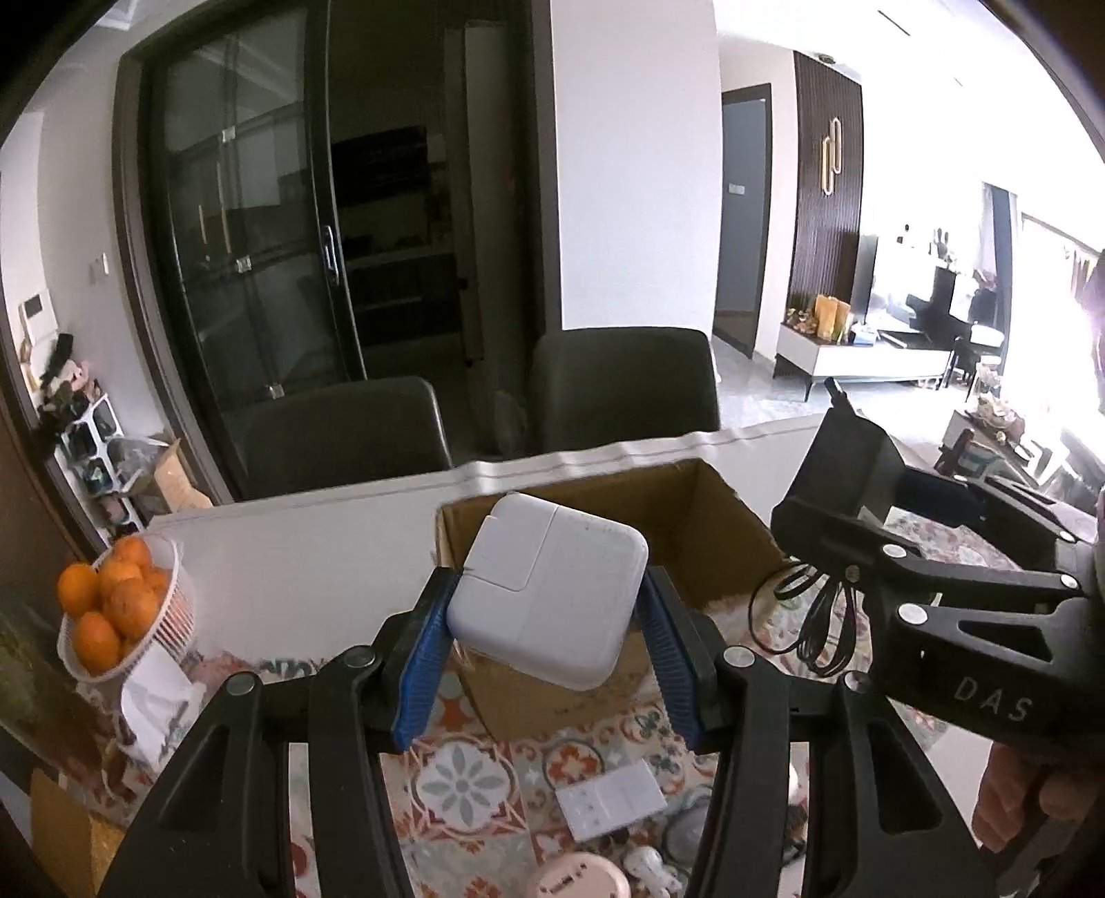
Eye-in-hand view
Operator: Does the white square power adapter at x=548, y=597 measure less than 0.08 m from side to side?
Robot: Yes
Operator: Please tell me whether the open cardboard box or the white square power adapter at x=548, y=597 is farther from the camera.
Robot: The open cardboard box
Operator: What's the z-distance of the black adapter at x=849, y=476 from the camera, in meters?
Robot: 0.112 m
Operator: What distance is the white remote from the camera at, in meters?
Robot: 0.247 m
